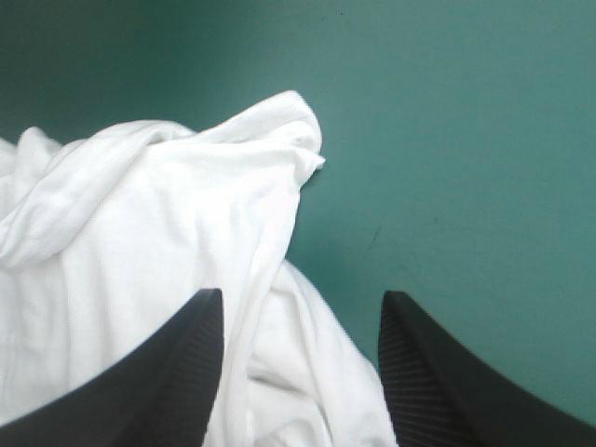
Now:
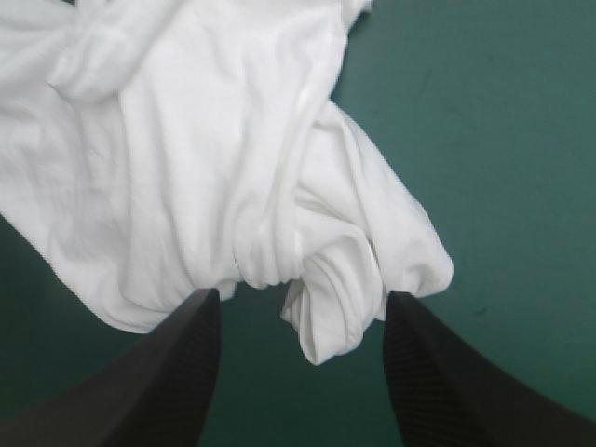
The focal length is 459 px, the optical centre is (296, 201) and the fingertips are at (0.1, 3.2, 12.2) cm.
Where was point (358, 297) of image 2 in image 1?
out of view
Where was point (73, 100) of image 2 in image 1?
[9, 268]
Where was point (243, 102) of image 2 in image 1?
[195, 268]
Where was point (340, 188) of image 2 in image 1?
[293, 358]
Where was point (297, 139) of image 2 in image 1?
[251, 309]
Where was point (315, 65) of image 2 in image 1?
[269, 227]
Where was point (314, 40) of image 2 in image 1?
[268, 201]
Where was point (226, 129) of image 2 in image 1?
[177, 298]
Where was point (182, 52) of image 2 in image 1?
[131, 215]
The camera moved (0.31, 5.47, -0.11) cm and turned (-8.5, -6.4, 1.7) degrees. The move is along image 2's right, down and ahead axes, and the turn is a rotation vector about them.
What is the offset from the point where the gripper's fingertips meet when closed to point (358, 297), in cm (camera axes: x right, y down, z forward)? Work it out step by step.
Match in image 1: out of view, so can't triangulate
Depth by eye ≈ 26.0 cm
Right of the camera = (x − centre x) × depth ÷ focal length = (358 − 296) × 26.0 ÷ 459 = 3.5 cm
Down from the camera = (y − centre y) × depth ÷ focal length = (297 − 201) × 26.0 ÷ 459 = 5.4 cm
Offset = (right, down, depth) − fingertips = (3.5, 5.4, 26.0) − (0.1, 3.2, 12.2) = (3.4, 2.2, 13.8) cm
Would closing now pinch that exact spot? no
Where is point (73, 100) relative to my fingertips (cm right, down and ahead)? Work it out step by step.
Match in image 1: (9, 268)
Lens distortion: small
Without the rotation = (9, 268) rotated by (8.5, 6.4, -1.7) degrees = (80, 205)
Disparity in y = 205 − 100 = 105 px
Pixels from centre = 205 − 201 = 4 px
Depth = (focal length × move down − pixels from centre × move ahead) ÷ disparity = (459 × 5.47 − 4 × (-0.11)) ÷ 105 = (2510.73 − (-0.44)) ÷ 105 = 2511.17 ÷ 105 = 23.9 cm
Right of the camera = (x − centre x) × depth ÷ focal length = (73 − 296) × 23.9 ÷ 459 = -11.6 cm
Down from the camera = (y − centre y) × depth ÷ focal length = (100 − 201) × 23.9 ÷ 459 = -5.3 cm
Offset = (right, down, depth) − fingertips = (-11.6, -5.3, 23.9) − (0.1, 3.2, 12.2) = (-11.7, -8.5, 11.7) cm
Would closing now pinch that exact spot? no
